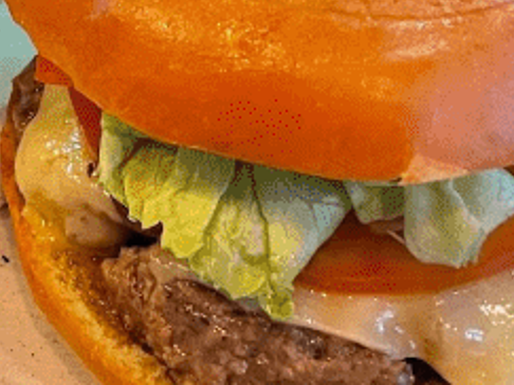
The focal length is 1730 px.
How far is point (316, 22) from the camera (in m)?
0.271
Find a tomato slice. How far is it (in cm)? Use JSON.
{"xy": [498, 252], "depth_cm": 28.6}
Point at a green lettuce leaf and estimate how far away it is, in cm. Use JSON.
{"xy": [284, 212], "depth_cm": 28.4}
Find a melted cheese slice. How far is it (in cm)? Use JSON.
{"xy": [64, 176], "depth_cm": 31.0}
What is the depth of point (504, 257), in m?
0.286
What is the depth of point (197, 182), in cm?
28.7
